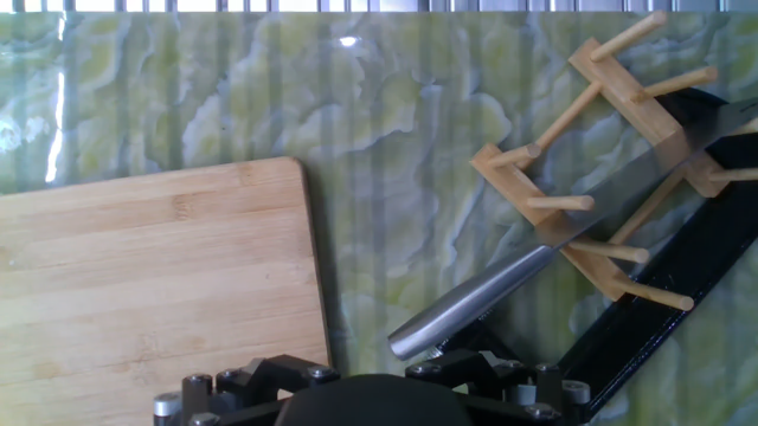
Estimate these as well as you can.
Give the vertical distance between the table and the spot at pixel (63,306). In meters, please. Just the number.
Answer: 0.016
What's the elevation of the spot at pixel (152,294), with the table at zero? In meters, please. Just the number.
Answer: 0.016
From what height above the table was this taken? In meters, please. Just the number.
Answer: 0.427
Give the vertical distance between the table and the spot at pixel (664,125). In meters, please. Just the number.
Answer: 0.017
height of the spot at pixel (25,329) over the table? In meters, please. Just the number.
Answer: 0.017
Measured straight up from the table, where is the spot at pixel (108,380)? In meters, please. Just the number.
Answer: 0.017
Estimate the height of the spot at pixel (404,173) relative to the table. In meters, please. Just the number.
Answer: 0.000
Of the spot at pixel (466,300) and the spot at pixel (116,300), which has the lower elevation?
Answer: spot at pixel (116,300)
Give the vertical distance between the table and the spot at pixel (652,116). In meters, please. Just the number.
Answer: 0.018
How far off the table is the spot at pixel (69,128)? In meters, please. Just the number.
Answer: 0.000
